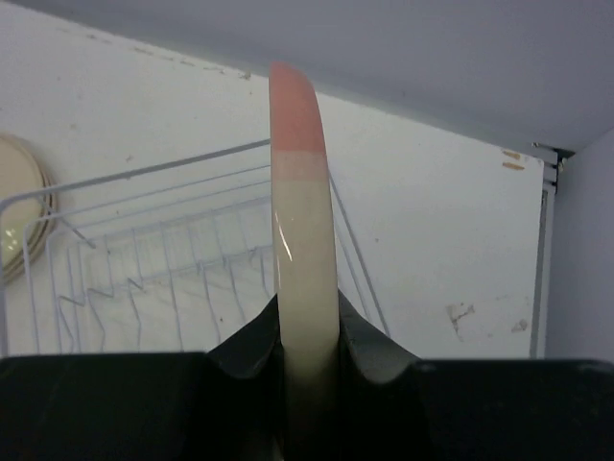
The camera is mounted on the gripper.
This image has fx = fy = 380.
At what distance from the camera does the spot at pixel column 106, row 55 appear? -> It's about 52.9 centimetres away.
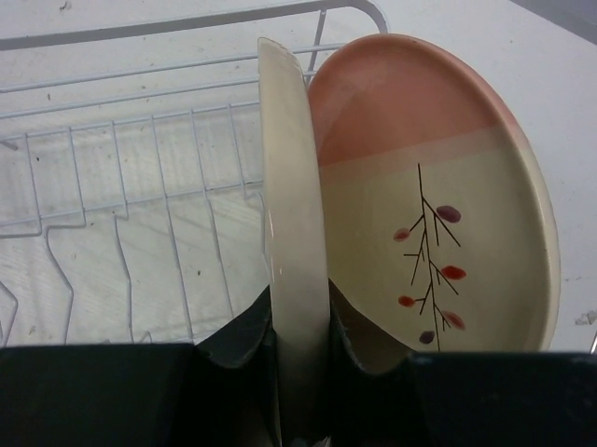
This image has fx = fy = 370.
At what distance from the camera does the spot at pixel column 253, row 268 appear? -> It's about 30.5 centimetres away.
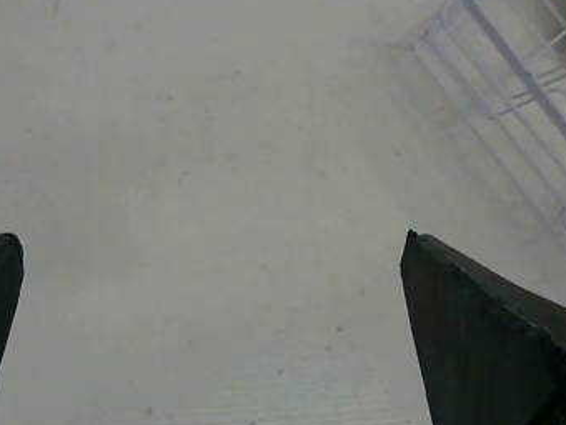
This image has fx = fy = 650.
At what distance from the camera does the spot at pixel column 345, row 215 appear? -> It's about 45.8 centimetres away.
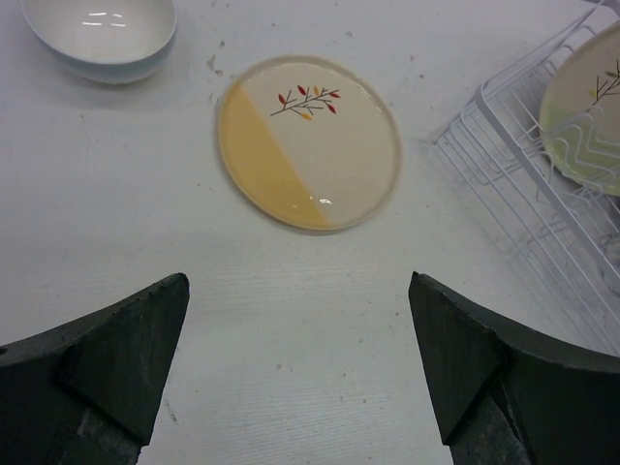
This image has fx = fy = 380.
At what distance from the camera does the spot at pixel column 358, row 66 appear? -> It's about 46.4 centimetres away.
